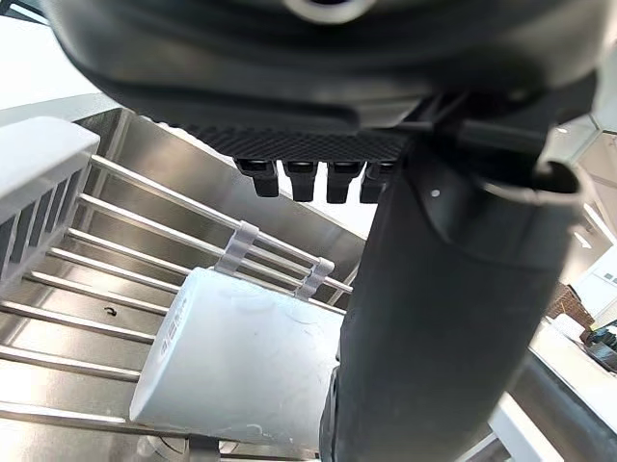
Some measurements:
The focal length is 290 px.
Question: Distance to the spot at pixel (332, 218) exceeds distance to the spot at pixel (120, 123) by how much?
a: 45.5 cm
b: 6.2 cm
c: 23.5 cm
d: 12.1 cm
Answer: d

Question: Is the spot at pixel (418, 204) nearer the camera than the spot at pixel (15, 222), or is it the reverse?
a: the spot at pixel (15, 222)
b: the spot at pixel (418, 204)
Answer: b

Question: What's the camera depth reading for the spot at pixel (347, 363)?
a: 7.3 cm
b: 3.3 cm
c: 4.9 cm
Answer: a

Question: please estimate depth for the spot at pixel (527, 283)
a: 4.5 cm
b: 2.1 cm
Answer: a

